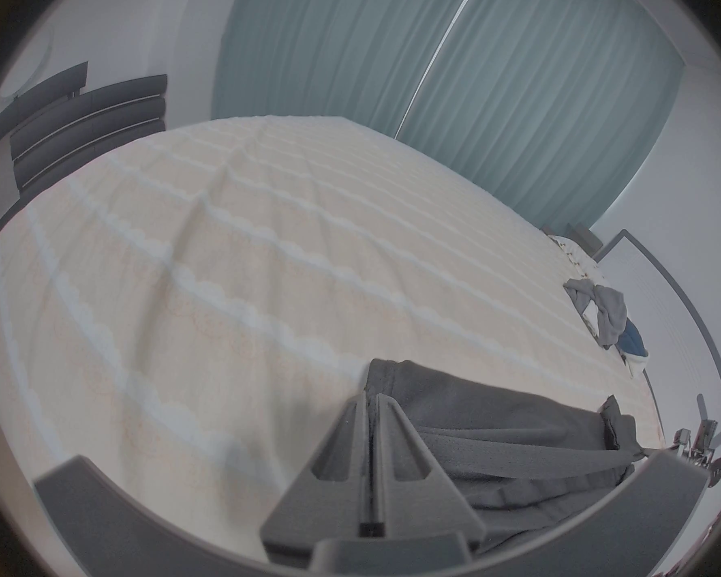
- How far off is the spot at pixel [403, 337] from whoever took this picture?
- 0.165 m
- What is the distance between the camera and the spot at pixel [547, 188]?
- 1.085 m
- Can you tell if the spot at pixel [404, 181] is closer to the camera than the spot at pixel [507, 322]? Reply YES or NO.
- NO
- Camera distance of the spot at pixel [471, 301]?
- 0.233 m
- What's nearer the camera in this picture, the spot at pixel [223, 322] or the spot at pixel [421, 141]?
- the spot at pixel [223, 322]
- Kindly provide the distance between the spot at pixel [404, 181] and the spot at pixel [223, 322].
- 0.466 m
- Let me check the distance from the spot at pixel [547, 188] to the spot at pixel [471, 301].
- 1.649 m
